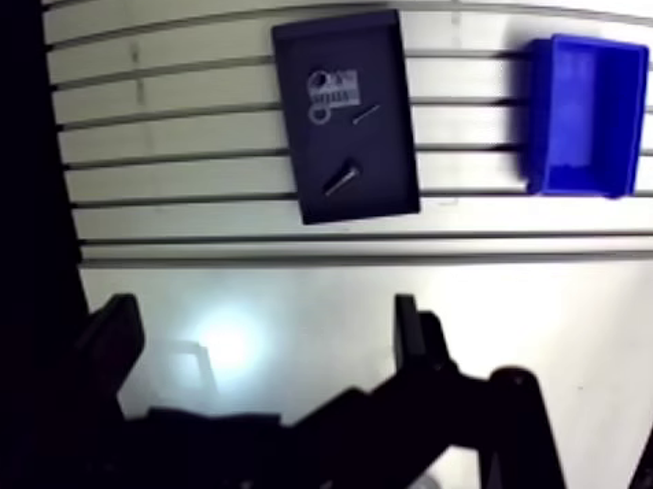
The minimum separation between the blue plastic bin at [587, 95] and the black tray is 11 cm.
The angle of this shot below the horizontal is 68°.
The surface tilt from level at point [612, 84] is 80°.
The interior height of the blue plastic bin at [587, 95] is 7 cm.
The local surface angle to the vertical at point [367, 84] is 88°.
